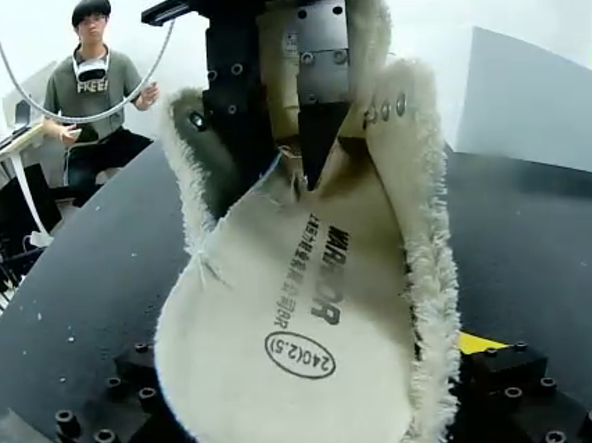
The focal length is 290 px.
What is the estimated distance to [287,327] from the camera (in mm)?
70

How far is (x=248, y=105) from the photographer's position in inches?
4.77

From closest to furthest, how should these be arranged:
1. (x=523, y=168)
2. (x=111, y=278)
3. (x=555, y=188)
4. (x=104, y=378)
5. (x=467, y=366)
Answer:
1. (x=467, y=366)
2. (x=104, y=378)
3. (x=111, y=278)
4. (x=555, y=188)
5. (x=523, y=168)

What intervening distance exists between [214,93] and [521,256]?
0.653 ft

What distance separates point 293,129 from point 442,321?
4.15 inches

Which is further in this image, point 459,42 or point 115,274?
point 459,42

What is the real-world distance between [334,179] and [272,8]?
0.291ft

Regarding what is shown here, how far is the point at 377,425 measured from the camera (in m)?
0.050

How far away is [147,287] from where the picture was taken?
5.82 inches

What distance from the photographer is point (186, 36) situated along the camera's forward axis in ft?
4.134

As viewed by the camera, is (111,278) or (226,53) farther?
(111,278)

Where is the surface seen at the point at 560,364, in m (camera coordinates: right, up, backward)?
(0.123, -0.069, -0.082)

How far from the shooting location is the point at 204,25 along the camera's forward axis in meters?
1.226

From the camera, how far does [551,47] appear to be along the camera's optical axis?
875 mm

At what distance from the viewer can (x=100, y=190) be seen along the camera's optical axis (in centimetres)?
25.9

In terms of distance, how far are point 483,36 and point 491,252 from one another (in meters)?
0.213

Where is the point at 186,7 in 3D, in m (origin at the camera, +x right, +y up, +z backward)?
(-0.055, 0.100, -0.103)

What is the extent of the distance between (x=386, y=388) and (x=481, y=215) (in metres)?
0.175

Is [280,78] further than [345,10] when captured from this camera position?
Yes

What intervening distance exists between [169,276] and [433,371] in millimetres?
143

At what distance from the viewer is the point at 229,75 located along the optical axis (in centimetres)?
11.8

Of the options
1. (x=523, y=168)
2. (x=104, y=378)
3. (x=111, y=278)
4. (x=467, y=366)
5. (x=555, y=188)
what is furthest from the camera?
(x=523, y=168)

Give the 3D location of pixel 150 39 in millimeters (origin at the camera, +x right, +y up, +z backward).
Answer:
(-818, 969, -1206)
